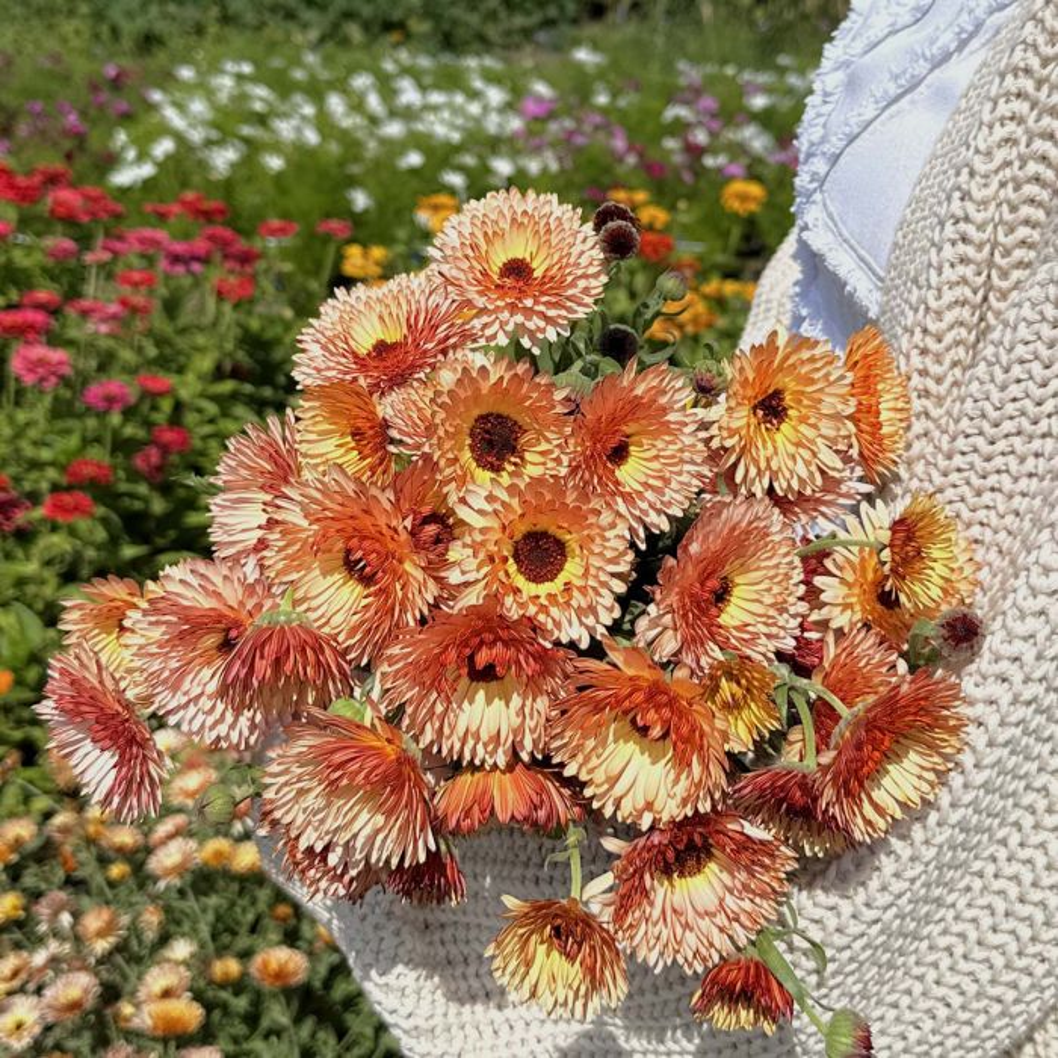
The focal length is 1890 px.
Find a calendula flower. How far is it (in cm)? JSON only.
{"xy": [351, 561], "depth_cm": 69.2}
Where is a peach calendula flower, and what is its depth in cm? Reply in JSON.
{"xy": [198, 647], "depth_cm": 71.6}
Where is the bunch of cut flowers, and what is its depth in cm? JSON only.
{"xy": [553, 620], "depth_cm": 68.0}
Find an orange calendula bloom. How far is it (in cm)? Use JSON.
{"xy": [696, 889], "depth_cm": 68.8}
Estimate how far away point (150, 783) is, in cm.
75.7
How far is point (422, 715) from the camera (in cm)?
68.1
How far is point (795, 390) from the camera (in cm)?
72.4
